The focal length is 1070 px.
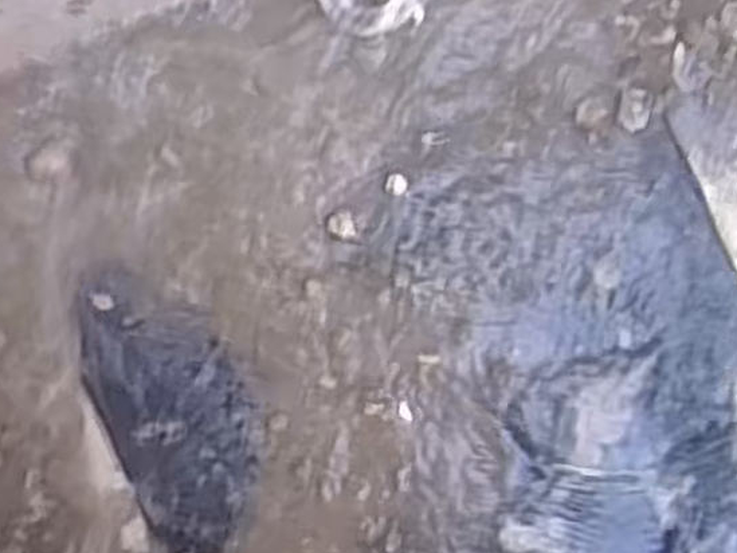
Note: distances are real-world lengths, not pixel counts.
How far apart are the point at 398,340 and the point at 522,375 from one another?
70 millimetres

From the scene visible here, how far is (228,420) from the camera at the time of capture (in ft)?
1.858

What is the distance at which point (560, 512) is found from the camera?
0.576 meters

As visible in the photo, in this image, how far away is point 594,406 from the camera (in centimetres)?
57.6

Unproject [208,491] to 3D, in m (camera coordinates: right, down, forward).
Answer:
(-0.083, 0.112, 0.566)

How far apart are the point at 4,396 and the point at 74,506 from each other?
0.066 metres

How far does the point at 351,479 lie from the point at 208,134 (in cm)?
19.6

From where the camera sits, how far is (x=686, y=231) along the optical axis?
57.9 centimetres

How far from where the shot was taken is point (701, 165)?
0.583m

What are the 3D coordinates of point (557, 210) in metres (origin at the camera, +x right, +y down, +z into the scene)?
(0.102, -0.036, 0.572)

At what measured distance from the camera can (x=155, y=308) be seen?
0.566m

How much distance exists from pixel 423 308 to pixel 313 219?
7.5 cm

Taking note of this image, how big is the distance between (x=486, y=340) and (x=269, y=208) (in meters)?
0.135

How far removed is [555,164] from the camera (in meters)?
0.571

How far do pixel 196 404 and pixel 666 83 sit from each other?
306 mm

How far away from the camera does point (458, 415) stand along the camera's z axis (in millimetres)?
572

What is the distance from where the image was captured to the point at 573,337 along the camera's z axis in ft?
1.889

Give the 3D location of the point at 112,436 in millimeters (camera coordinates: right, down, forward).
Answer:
(-132, 83, 566)
